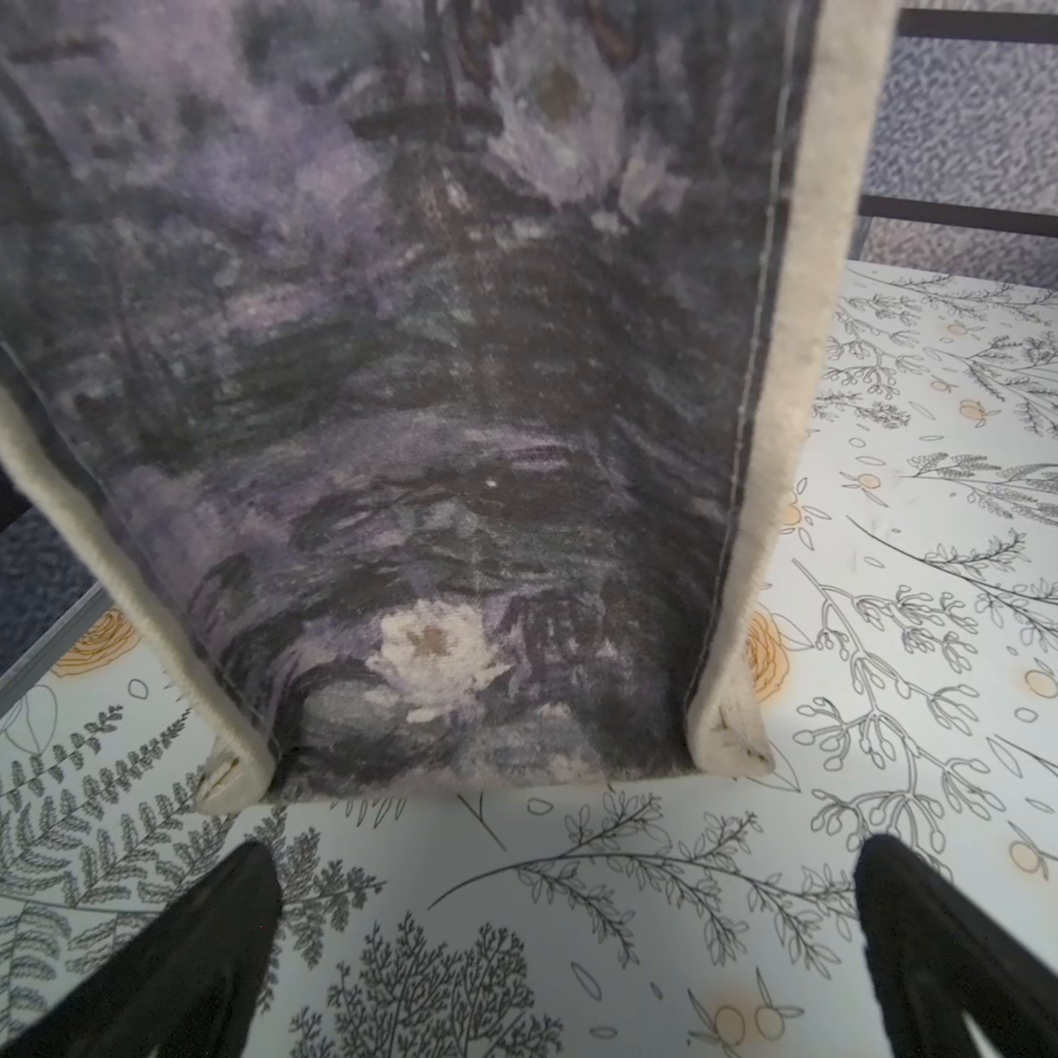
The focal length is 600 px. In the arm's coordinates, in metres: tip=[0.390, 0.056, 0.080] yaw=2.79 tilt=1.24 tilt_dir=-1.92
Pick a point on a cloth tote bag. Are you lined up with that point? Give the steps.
Cloth tote bag: pixel (391, 412)
Going straight down, the gripper lands at: (563, 957)
Offset right in the image ≈ -0.037 m
Offset up in the image ≈ 0.077 m
Image right, in the arm's axes = (cos(yaw), sin(yaw)) = (cos(2.79), sin(2.79)) = (-0.939, 0.344)
Image up, in the arm's axes = (-sin(yaw), cos(yaw)) = (-0.344, -0.939)
Move = offset right × image right + offset up × image up = -0.037 × (-0.939, 0.344) + 0.077 × (-0.344, -0.939) = (0.008, -0.085) m
New position = tip + move = (0.390, 0.056) + (0.008, -0.085) = (0.398, -0.029) m
Distance to move = √(0.008² + (-0.085)²) = 0.085 m
Lined up (within 0.02 m)? 0.085 ≥ 0.02, so no
